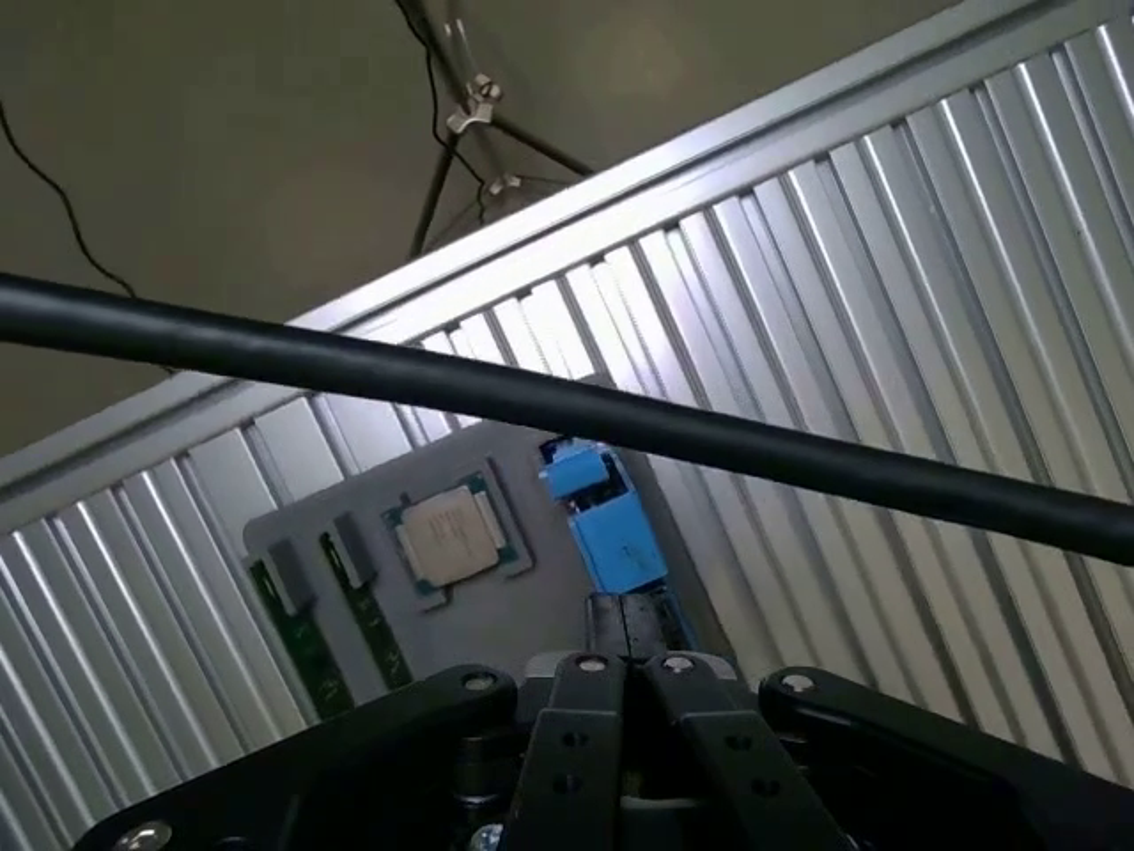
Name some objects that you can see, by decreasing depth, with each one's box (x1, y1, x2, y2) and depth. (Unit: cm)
black metal tripod: [395, 0, 594, 259], 80.0 cm
green RAM stick: [319, 534, 413, 690], 34.3 cm
green RAM stick: [250, 560, 354, 720], 33.8 cm

